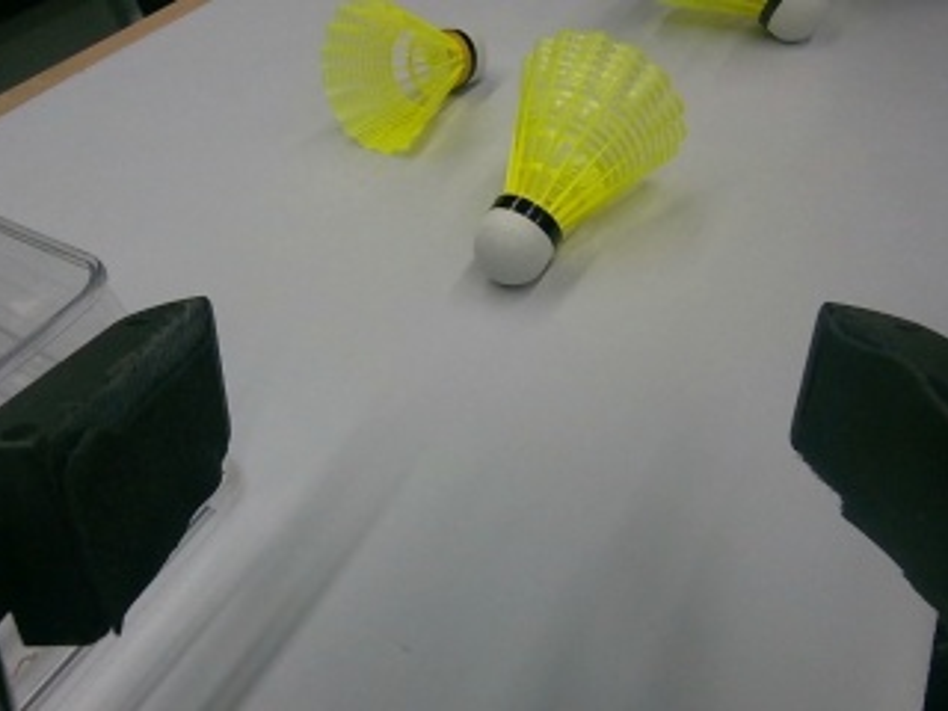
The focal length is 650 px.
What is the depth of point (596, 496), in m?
0.17
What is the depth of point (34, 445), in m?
0.06
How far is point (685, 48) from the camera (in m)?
0.33
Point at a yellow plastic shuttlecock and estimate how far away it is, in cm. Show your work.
Position in the image: (398, 63)
Opposite edges: (324, 52), (442, 100)
Size in the image = √((442 − 324)² + (100 − 52)²) = 127 px
True size ≈ 5.6 cm
Distance from the camera = focal length × true size / size in the image = 650 × 5.6 / 127 = 28.7 cm
